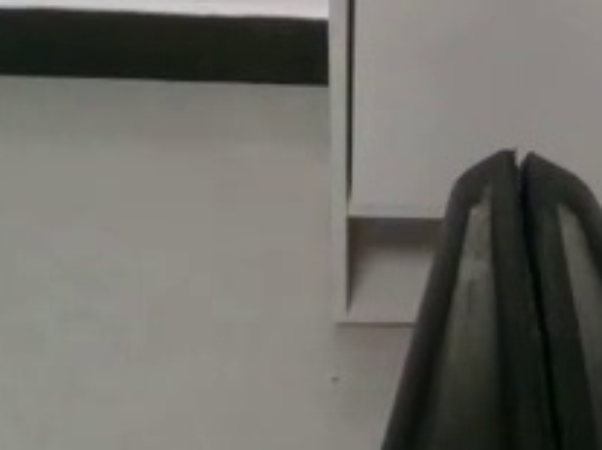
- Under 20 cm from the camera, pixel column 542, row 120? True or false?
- false
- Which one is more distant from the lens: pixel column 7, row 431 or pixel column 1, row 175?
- pixel column 1, row 175
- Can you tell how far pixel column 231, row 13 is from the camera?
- 65.3 cm
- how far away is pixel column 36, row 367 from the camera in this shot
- 57.3 cm
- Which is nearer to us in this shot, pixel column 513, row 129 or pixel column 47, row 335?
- pixel column 513, row 129
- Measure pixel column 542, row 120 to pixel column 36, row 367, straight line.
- 32.4 cm
